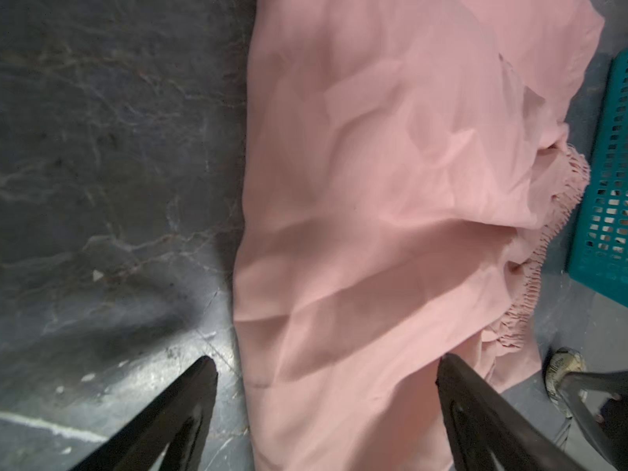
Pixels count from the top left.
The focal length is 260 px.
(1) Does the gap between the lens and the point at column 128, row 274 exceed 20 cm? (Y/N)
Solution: N
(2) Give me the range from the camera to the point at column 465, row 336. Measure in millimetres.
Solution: 150 mm
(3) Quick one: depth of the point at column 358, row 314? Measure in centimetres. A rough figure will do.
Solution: 12 cm
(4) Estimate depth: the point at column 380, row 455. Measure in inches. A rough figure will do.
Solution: 6 in
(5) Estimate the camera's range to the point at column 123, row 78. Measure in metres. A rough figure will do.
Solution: 0.08 m
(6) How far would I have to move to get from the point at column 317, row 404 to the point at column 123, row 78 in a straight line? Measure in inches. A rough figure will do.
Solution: 5 in
